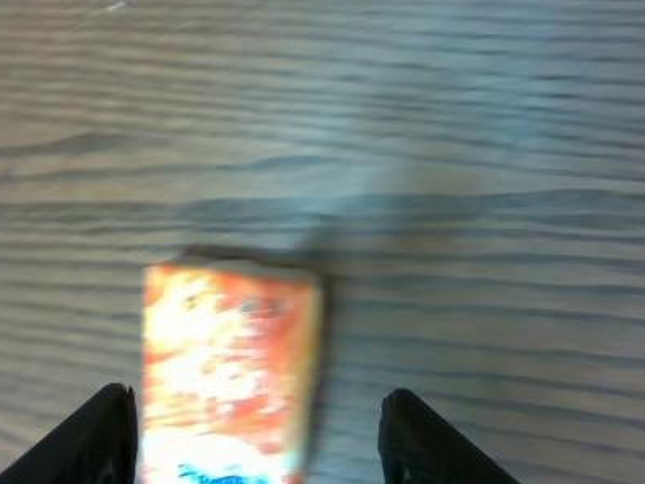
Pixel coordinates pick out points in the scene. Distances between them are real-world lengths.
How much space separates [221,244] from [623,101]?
0.414ft

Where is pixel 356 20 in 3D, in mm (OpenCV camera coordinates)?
(10, -68, 161)

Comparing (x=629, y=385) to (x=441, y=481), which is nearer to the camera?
(x=441, y=481)

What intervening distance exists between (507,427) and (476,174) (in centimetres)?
7.9

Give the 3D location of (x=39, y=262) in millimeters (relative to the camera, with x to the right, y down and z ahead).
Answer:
(-108, 8, 192)

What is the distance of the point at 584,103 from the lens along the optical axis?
6.09 inches

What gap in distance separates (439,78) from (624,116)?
0.05m

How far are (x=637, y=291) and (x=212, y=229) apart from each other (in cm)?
12.9

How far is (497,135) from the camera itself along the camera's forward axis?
0.524ft

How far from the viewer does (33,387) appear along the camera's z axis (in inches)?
7.89

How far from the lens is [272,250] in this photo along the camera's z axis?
17.6 centimetres

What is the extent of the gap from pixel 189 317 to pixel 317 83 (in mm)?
82

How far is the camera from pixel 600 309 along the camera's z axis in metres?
0.16

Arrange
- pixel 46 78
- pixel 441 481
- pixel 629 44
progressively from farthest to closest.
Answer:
pixel 46 78 → pixel 629 44 → pixel 441 481

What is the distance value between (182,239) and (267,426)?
2.70 inches

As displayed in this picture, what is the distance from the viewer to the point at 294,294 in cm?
15.0

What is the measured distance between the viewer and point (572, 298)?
163 mm

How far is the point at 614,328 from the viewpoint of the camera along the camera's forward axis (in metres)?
0.16

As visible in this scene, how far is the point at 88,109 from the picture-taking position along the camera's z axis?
17.9cm

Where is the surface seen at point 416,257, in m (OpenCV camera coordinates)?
(0.029, 0.005, 0.168)

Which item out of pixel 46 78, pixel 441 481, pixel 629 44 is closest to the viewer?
pixel 441 481

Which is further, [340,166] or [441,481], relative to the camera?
[340,166]

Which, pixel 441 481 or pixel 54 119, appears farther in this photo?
pixel 54 119
